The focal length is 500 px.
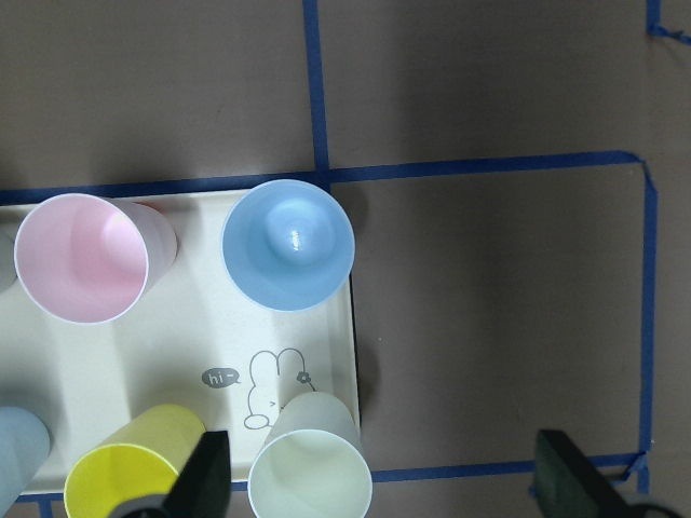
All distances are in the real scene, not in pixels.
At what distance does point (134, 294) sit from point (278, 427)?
130 mm

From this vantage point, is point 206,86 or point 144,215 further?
point 206,86

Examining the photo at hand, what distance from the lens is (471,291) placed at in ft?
1.242

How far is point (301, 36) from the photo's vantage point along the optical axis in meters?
0.349

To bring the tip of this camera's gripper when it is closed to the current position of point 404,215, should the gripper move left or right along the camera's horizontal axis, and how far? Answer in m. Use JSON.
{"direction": "right", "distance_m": 0.029}

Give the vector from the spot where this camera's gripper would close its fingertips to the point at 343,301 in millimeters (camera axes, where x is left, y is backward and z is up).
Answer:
(16, -217, 27)

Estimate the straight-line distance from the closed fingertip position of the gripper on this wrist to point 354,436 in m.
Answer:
0.181

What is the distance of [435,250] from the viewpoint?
37.3cm

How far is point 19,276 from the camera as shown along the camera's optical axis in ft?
0.927

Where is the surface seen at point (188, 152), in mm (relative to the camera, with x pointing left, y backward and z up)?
(115, -360, 78)

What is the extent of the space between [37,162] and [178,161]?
0.334 feet

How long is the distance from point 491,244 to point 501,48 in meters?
0.139

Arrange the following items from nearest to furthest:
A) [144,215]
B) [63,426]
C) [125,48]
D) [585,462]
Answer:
[585,462] < [144,215] < [125,48] < [63,426]

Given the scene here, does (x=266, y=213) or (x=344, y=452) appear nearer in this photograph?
(x=266, y=213)

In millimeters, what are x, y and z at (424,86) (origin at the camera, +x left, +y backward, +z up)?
(-54, -355, 124)

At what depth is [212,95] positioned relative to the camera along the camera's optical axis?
13.94 inches

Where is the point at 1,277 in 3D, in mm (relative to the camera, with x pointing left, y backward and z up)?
(242, -348, -12)

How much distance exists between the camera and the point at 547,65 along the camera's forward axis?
35.3 centimetres

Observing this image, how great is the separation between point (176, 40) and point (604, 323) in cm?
37.6

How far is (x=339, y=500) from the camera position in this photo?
0.338m

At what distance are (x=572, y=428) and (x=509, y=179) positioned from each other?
0.204 meters

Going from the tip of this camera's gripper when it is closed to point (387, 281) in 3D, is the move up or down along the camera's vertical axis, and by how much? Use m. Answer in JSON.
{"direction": "up", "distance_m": 0.042}

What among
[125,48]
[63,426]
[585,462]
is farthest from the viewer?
[63,426]

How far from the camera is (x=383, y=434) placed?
39.6cm

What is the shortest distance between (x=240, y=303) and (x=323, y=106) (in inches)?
6.21

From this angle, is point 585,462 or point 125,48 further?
point 125,48

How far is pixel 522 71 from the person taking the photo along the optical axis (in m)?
0.354
